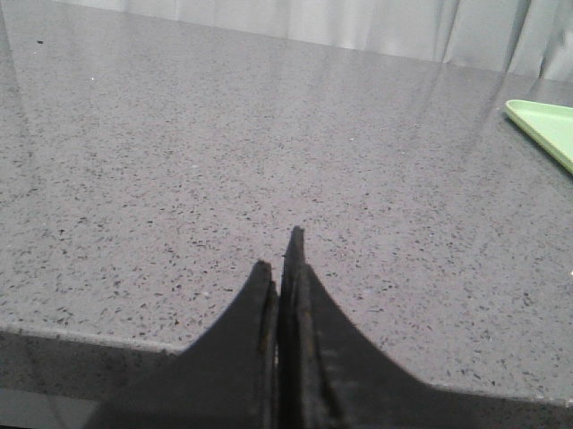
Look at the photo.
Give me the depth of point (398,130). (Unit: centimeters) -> around 41.7 cm
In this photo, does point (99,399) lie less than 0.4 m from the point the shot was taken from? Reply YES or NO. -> YES
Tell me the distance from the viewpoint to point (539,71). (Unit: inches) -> around 29.2 in
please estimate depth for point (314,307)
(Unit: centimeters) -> around 9.2 cm
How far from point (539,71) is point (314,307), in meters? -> around 0.806 m
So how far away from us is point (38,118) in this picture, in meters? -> around 0.332 m
